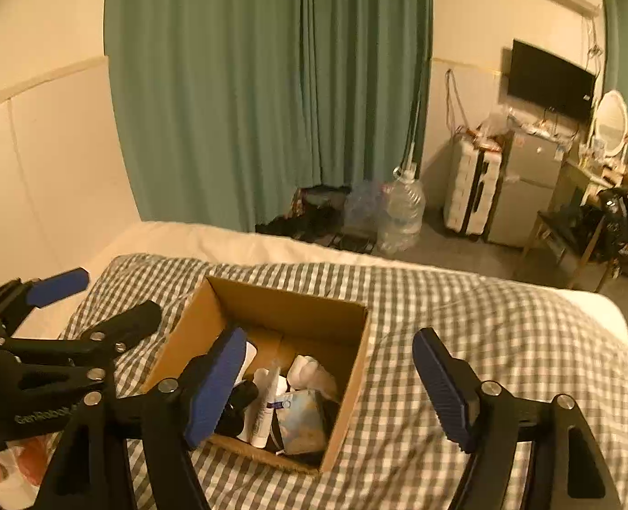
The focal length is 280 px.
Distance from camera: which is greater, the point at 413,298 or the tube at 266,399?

point at 413,298

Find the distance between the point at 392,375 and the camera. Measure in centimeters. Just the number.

32.8

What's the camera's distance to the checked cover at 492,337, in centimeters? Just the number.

30.6

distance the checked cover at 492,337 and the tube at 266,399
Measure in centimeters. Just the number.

30.0

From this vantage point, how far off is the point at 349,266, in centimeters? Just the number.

47.5

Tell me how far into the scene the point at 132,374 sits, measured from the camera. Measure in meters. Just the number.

0.356

